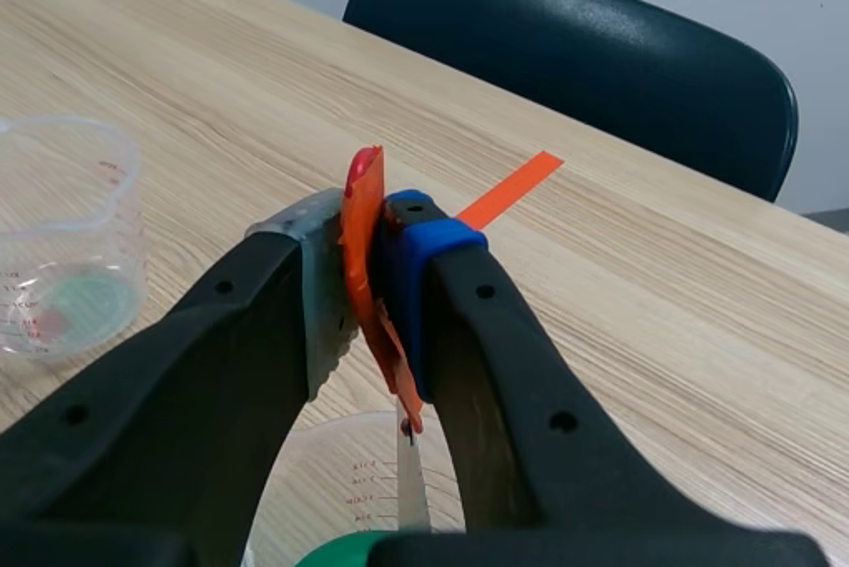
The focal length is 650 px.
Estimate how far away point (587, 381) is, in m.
0.329
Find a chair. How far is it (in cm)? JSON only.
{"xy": [593, 54], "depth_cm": 57.8}
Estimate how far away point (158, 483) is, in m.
0.067
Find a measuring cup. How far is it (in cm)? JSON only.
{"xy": [35, 238], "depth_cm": 25.8}
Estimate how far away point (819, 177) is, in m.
1.501
